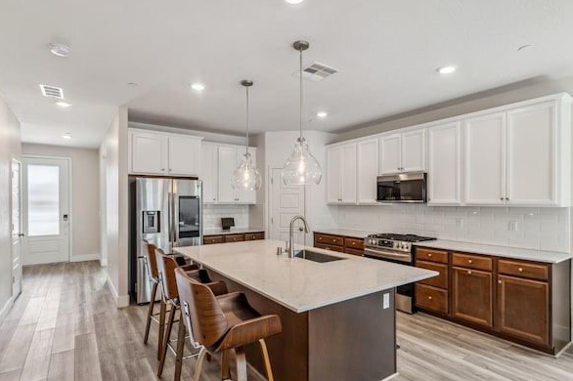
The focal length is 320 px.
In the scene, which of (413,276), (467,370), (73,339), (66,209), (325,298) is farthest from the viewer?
(66,209)

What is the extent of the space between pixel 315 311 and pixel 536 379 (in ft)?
6.53

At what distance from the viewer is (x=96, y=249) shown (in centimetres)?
763

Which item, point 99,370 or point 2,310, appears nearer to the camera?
point 99,370

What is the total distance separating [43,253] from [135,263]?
407 centimetres

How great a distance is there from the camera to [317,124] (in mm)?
5393

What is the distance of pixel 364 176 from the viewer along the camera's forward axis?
508 cm

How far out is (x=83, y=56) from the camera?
9.15 ft

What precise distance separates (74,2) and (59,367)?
2871mm

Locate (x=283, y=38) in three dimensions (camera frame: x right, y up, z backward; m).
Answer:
(-0.02, 1.17, -2.48)

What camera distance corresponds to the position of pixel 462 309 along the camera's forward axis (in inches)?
136

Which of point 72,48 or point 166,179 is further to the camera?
point 166,179

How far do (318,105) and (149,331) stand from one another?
3341 mm

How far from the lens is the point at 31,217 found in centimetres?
691

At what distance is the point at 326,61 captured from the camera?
2865 mm

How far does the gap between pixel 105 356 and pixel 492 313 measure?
150 inches

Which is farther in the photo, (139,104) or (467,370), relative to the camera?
(139,104)

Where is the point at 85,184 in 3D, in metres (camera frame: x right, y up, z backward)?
(-4.66, 0.14, -7.49)

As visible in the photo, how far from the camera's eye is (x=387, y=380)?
2.47 metres

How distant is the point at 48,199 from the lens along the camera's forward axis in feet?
23.2

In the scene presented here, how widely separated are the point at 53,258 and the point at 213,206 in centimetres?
423

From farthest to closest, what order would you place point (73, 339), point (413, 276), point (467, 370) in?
point (73, 339) > point (467, 370) > point (413, 276)

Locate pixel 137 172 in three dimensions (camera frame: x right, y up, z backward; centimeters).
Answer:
(-216, 26, -467)
